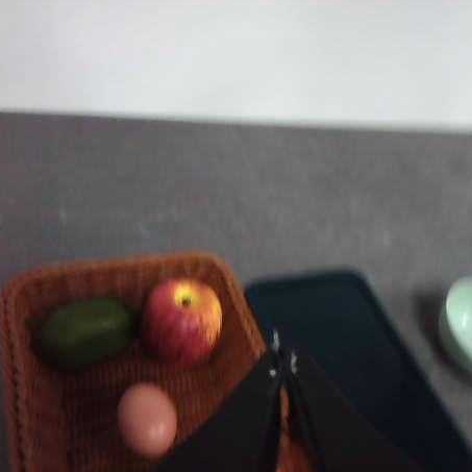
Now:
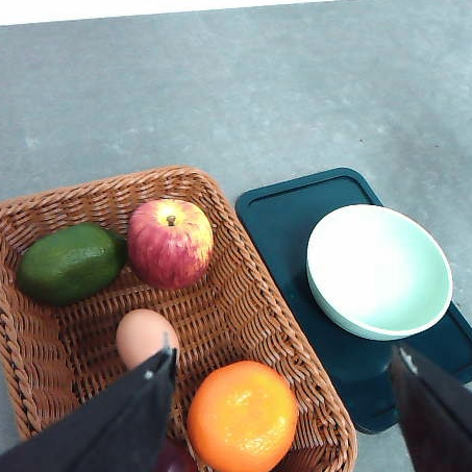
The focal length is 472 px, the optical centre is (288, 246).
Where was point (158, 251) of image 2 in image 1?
[171, 329]
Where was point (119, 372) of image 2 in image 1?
[115, 443]
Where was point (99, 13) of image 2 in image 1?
[143, 112]
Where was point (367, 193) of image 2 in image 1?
[368, 293]
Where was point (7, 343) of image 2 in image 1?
[16, 402]
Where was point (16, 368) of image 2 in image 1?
[20, 427]
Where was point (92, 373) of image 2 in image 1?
[88, 442]
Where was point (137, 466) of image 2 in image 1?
on the gripper
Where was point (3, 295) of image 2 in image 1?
[19, 355]
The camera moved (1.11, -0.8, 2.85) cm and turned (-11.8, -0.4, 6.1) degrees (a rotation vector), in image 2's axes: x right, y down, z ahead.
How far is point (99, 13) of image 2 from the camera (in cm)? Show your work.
Match in image 1: (143, 112)
Lens distortion: small
Without the rotation = (143, 112) rotated by (11.8, 0.4, -6.1) degrees = (115, 17)
Disparity in x = 115 - 99 = 16 px
Pixels from centre = 115 - 288 = -173 px
Depth = (focal length × move right - pixels from centre × move ahead) / disparity = (472 × 1.11 - (-173) × 2.85) / 16 = (523.92 - (-493.05)) / 16 = 1016.97 / 16 = 63.6 cm
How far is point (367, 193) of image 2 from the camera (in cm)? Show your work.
Match in image 1: (368, 293)
Lens distortion: small
Without the rotation = (368, 293) rotated by (11.8, 0.4, -6.1) degrees = (371, 187)
Disparity in y = 187 - 193 = -6 px, too small to triangulate
Depth by eye ≈ 55.9 cm
